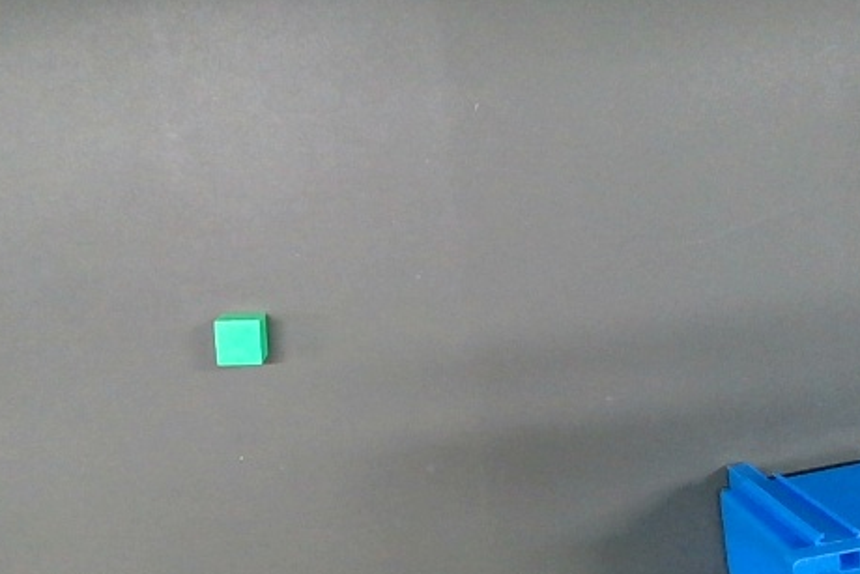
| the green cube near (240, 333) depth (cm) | 56.2 |
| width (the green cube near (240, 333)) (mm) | 40 |
